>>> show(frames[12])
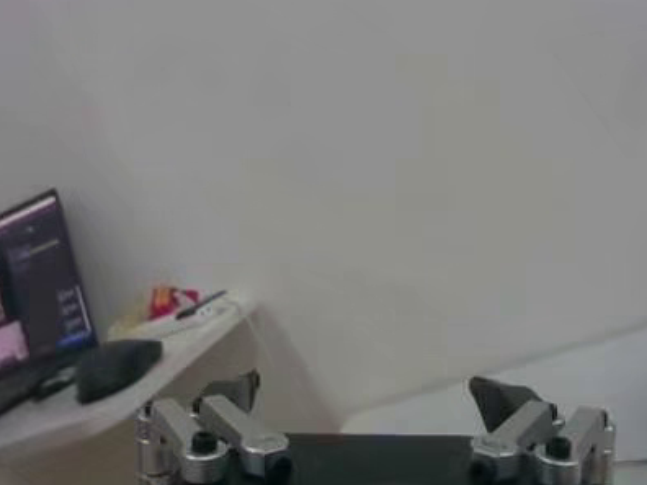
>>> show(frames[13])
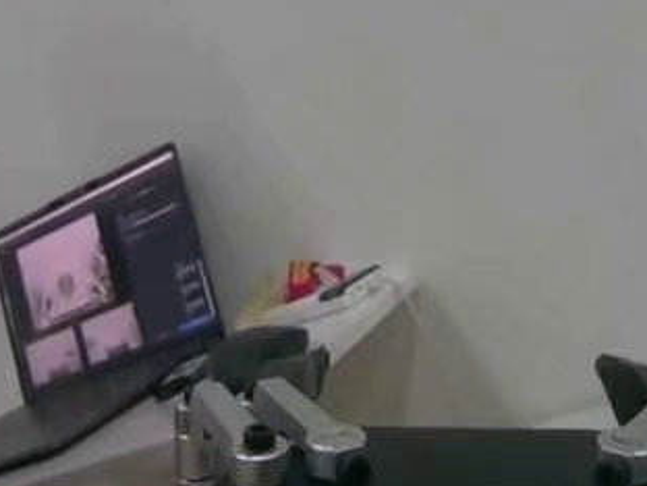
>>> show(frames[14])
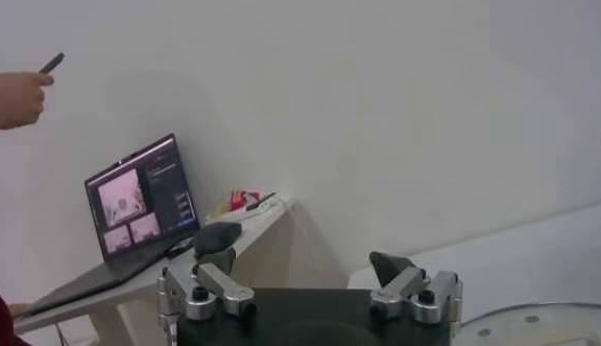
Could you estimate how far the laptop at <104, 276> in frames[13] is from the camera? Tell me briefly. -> Maybe 0.924 meters.
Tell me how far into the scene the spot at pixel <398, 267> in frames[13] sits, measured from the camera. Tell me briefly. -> That's 0.771 meters.
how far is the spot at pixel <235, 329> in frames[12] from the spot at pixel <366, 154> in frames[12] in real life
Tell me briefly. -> About 0.311 meters apart.
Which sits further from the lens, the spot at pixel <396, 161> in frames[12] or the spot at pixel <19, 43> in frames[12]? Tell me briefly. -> The spot at pixel <19, 43> in frames[12] is further away.
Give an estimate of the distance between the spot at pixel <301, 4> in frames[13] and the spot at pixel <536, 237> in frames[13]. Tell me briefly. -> Estimated: 0.361 meters.
